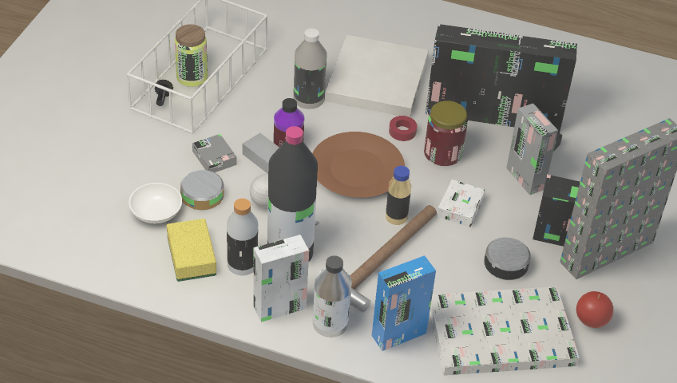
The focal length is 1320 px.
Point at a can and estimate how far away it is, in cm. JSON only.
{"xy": [202, 190], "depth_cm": 256.8}
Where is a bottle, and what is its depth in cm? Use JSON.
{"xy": [331, 298], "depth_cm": 229.7}
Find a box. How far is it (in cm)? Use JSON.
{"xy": [556, 210], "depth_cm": 249.6}
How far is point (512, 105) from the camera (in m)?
2.751
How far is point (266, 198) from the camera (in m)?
2.548
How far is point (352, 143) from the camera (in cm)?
272.1
